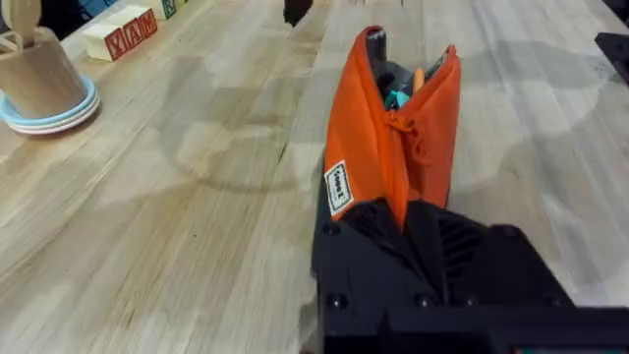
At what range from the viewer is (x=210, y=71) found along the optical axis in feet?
1.36

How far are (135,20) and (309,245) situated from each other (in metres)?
0.36

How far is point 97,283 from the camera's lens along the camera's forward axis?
0.23 m

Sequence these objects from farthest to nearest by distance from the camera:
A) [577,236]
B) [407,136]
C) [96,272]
[577,236]
[96,272]
[407,136]

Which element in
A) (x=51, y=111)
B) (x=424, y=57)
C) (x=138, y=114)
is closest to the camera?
(x=51, y=111)

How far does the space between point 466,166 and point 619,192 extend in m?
0.13

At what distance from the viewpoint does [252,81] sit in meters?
0.40

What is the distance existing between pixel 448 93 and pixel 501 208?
4.76 inches

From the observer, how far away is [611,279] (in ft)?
0.83

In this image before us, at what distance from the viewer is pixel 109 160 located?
1.018 ft

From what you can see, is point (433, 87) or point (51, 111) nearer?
point (433, 87)

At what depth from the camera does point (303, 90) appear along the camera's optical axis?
15.56 inches

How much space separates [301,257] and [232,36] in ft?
1.12

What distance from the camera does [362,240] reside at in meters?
0.14

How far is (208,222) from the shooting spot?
27.1 cm

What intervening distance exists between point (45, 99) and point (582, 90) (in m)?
0.56

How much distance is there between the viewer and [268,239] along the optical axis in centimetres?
26.3

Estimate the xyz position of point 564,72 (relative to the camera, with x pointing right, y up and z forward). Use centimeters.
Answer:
(31.7, 13.6, 44.8)

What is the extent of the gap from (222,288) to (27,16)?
0.25 metres

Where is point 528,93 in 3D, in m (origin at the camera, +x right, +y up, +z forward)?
(0.249, 0.100, 0.411)

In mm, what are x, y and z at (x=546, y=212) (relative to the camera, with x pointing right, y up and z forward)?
(192, -26, 292)

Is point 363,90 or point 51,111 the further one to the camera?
point 51,111

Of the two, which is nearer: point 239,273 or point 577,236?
point 239,273
